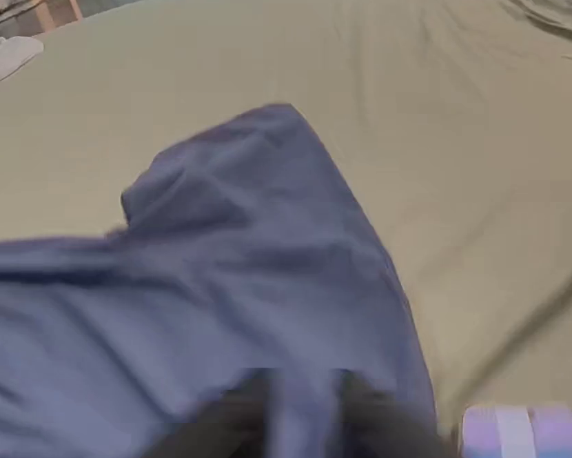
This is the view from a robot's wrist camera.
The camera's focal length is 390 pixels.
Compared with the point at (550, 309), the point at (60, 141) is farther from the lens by 26.4 cm.
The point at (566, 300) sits 23.3 cm from the camera.
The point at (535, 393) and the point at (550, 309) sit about 6.4 cm from each other.
